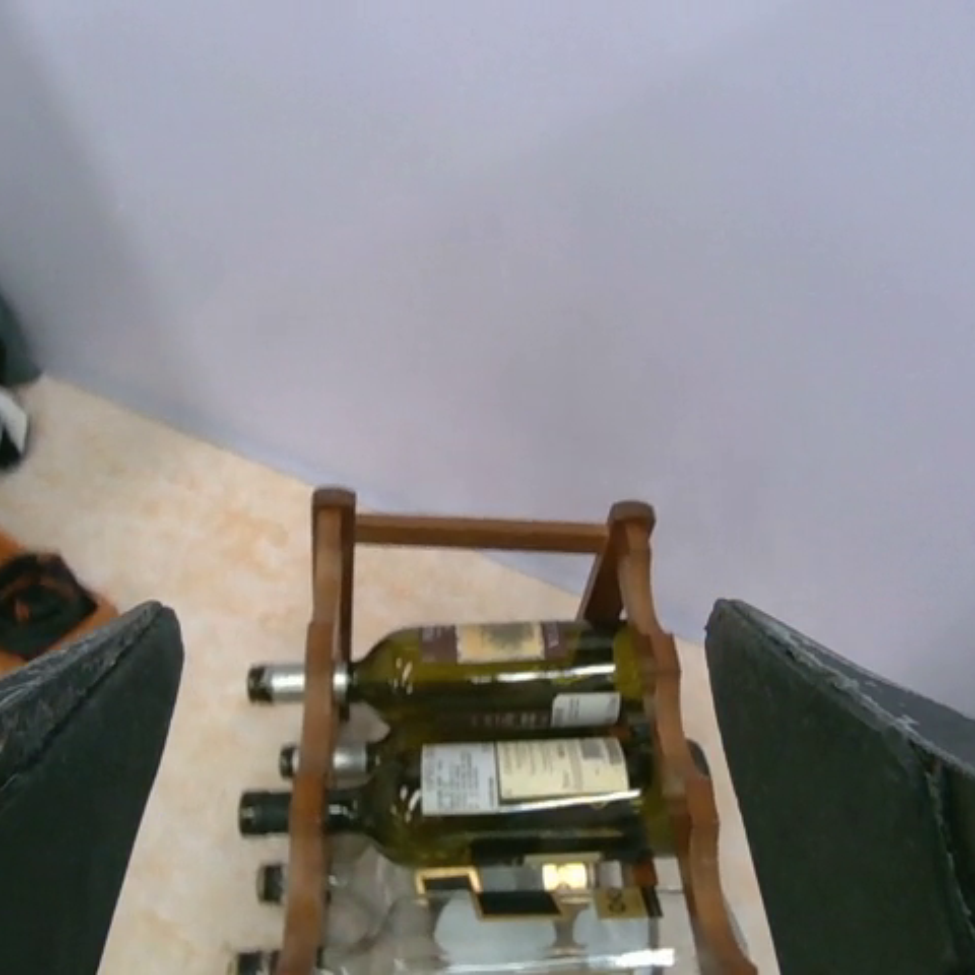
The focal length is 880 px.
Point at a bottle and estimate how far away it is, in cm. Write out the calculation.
Pixel: (458, 801)
Edge pixels: (496, 741), (497, 861)
Size in the image = sqrt((497 - 496)**2 + (861 - 741)**2) = 120 px
Physical size ~ 7.0 cm
Distance from the camera = focal length * physical size / size in the image = 880 * 7.0 / 120 = 51.3 cm
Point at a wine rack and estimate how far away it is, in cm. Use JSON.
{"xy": [614, 539], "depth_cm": 60.4}
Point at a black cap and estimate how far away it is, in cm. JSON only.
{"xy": [267, 803], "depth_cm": 54.6}
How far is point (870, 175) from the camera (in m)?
0.574
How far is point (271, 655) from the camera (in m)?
0.806
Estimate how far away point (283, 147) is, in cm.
74.4
